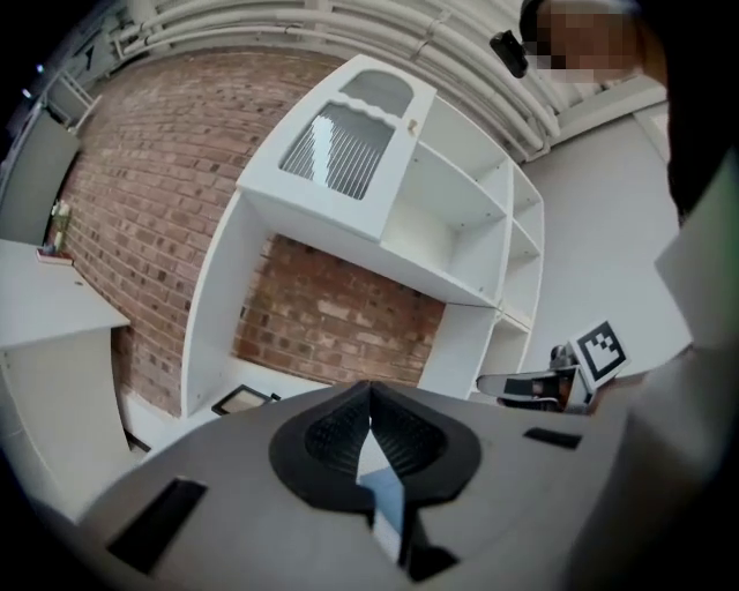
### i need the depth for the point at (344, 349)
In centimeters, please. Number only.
64.6

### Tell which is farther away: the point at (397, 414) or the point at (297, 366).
point at (297, 366)

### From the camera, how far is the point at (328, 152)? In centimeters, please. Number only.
30.0

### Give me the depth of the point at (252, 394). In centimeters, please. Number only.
43.5

